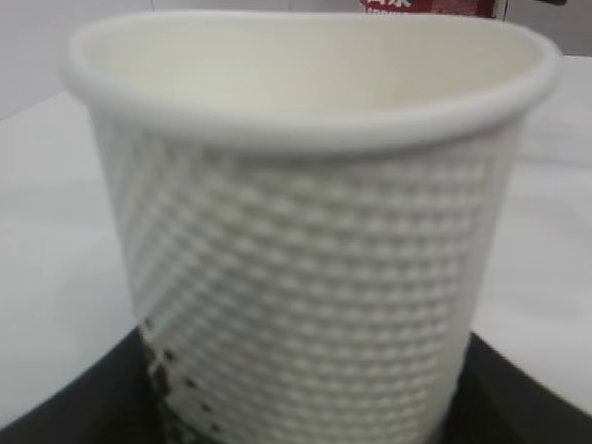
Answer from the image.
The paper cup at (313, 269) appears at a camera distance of 6 cm.
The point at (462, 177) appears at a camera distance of 6 cm.
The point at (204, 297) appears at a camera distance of 7 cm.
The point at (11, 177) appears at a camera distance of 38 cm.
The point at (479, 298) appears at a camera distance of 26 cm.
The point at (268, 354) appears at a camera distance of 7 cm.
